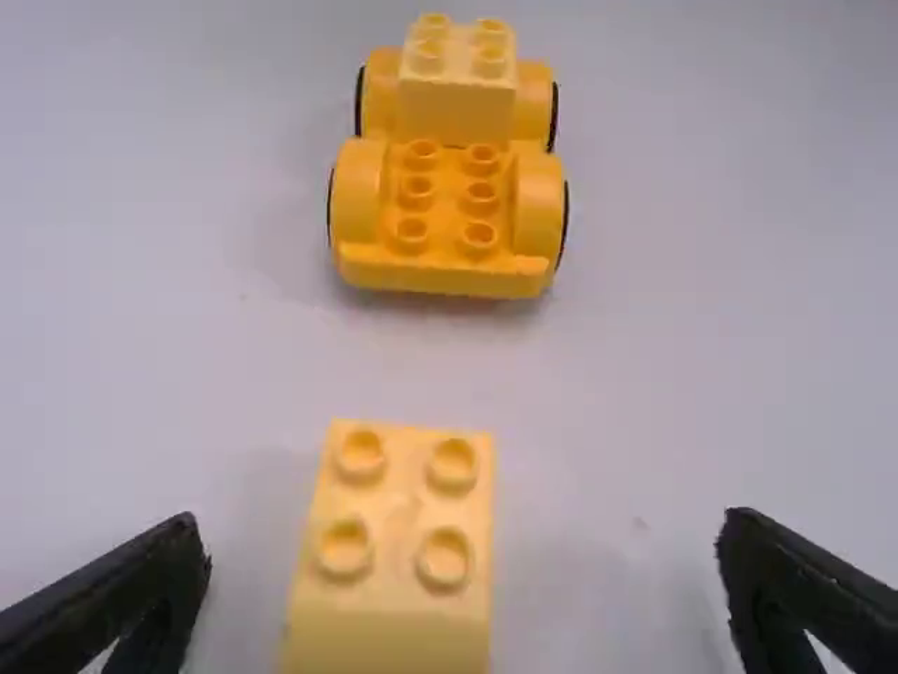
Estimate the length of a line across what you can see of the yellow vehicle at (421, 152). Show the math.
Real size ~ 5.3 cm
Opposite edges: (343, 146), (560, 164)
Size in pixels = sqrt((560 - 343)**2 + (164 - 146)**2) = 218 px
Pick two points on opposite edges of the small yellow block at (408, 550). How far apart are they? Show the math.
Real size ~ 3.0 cm
Opposite edges: (301, 546), (490, 554)
Size in pixels = sqrt((490 - 301)**2 + (554 - 546)**2) = 189 px
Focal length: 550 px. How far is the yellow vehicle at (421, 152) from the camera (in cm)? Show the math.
Depth = focal length * real size / size in pixels = 550 * 5.3 / 218 = 13.4 cm
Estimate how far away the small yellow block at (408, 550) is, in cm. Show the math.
Depth = focal length * real size / size in pixels = 550 * 3.0 / 189 = 8.7 cm
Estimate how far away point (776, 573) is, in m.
0.078
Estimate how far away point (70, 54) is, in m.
0.207
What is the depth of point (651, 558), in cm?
11.2
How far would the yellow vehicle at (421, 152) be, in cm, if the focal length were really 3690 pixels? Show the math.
Depth = focal length * real size / size in pixels = 3690 * 5.3 / 218 = 89.7 cm
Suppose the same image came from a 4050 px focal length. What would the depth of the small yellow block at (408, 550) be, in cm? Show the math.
Depth = focal length * real size / size in pixels = 4050 * 3.0 / 189 = 64.3 cm
